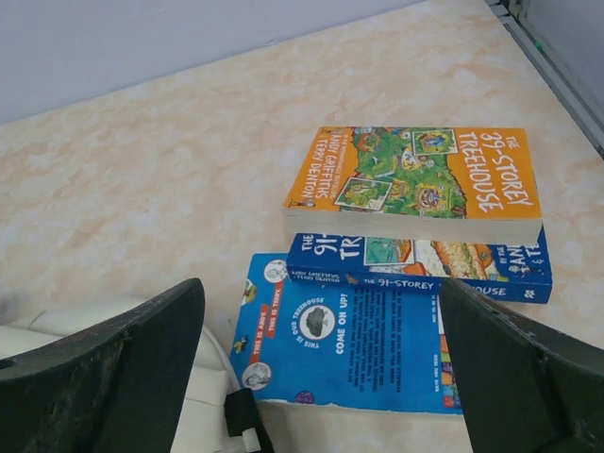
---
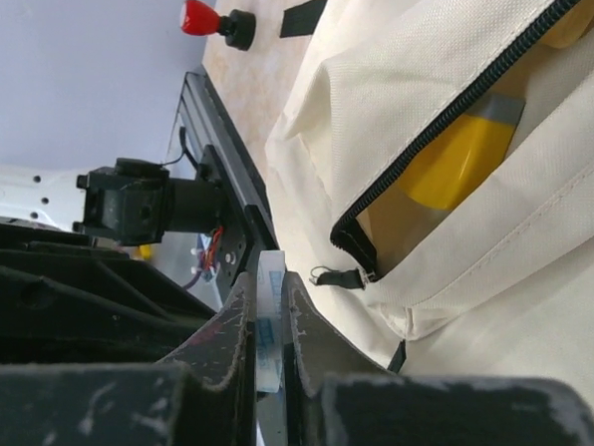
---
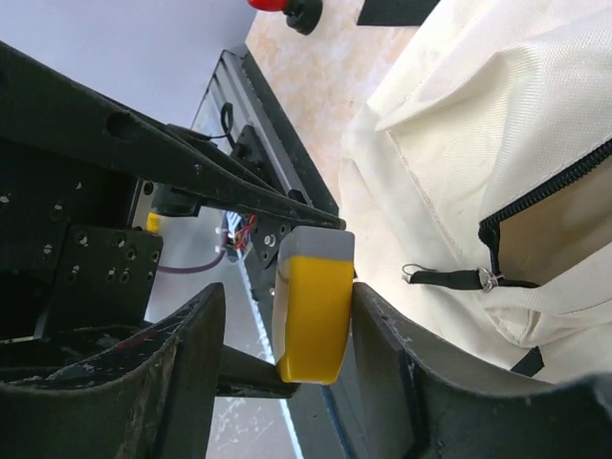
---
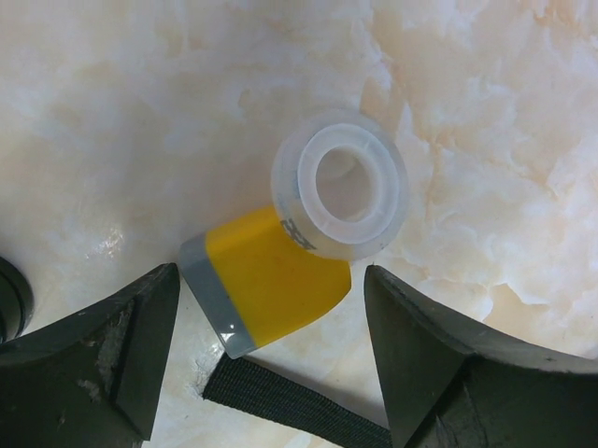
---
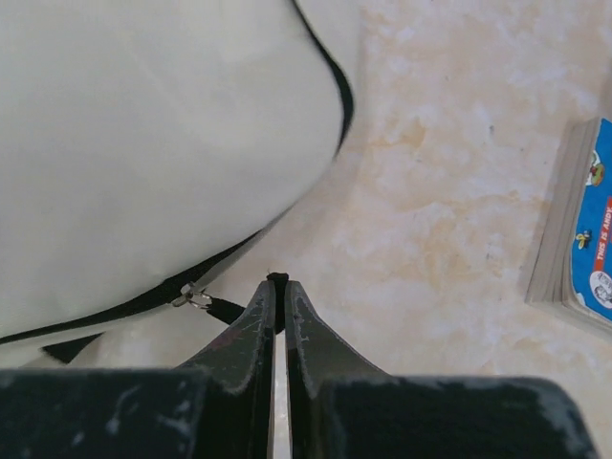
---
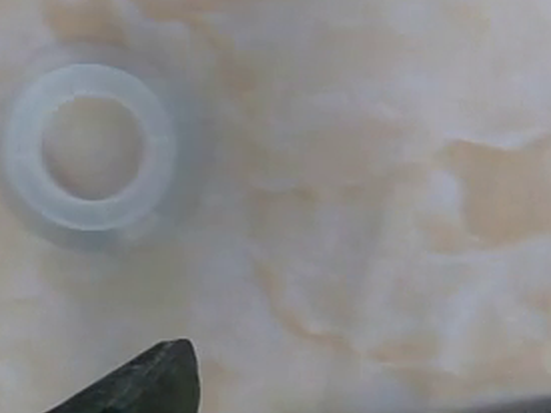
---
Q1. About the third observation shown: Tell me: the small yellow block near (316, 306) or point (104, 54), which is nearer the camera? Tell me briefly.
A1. The small yellow block near (316, 306), by the look of it.

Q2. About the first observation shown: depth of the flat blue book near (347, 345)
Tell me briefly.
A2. About 31.3 centimetres from the camera.

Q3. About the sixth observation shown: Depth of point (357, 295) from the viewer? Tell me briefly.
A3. About 22.5 centimetres from the camera.

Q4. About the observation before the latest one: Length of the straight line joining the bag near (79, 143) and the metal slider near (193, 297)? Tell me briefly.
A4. I'd say 9.7 centimetres.

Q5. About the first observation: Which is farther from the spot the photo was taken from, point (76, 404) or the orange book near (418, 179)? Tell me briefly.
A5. It would be the orange book near (418, 179).

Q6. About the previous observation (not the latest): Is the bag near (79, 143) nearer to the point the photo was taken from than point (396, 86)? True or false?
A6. True

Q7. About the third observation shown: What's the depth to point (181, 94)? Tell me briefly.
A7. Somewhere near 69.8 centimetres.

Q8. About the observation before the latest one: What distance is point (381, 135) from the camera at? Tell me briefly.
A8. Its depth is about 24.9 centimetres.

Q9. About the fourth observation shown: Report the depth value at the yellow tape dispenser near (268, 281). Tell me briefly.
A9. 13.4 centimetres or so.

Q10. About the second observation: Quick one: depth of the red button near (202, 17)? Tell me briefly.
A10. It's about 44.5 centimetres away.

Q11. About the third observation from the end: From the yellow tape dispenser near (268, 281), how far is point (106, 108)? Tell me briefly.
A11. I'd say 7.8 centimetres.

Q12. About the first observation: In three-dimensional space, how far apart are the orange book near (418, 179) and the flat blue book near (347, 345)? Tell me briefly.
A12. It comes to 14.8 centimetres.

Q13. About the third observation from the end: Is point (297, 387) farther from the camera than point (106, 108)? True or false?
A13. True

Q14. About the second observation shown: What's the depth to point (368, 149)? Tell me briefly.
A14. Looks like 17.3 centimetres.

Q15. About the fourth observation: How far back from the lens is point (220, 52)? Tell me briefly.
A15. 13.0 centimetres.

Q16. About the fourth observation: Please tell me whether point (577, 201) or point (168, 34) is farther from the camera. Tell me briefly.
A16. It would be point (577, 201).

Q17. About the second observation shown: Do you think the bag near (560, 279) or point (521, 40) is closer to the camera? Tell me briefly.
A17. point (521, 40)

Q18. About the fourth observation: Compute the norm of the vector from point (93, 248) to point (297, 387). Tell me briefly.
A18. Just about 10.1 centimetres.

